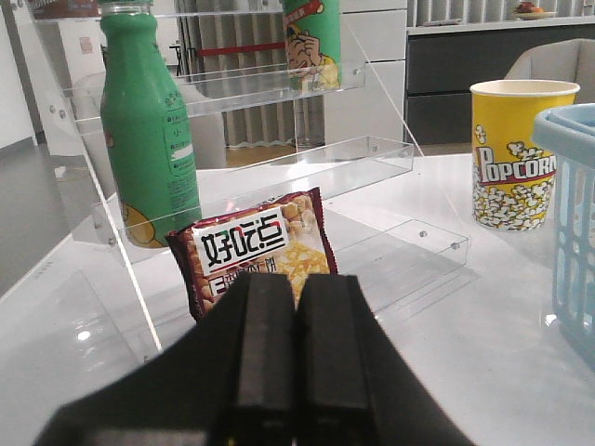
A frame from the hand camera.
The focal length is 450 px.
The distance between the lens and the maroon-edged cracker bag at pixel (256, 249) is 37 cm.
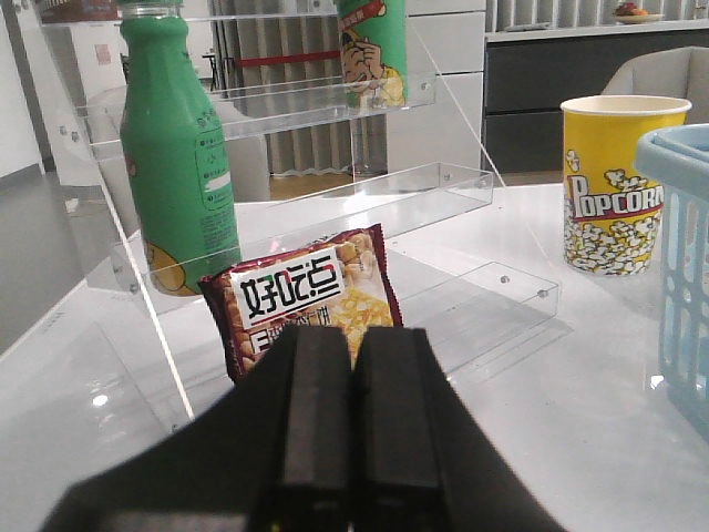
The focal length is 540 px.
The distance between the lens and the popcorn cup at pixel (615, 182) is 54 cm.
